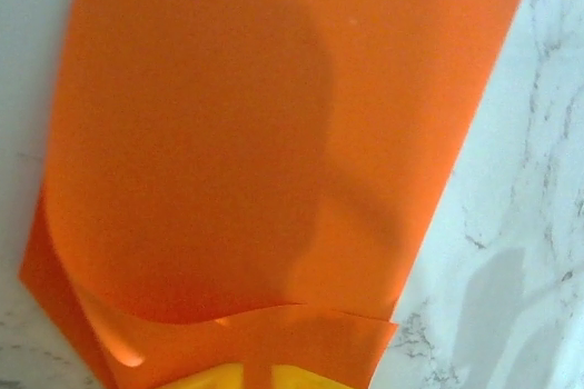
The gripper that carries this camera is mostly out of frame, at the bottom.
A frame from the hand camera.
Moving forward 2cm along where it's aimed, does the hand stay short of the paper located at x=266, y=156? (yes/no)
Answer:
no
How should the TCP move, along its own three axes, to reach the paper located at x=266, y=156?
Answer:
0.1cm right, then 4.9cm up, then 0.8cm forward
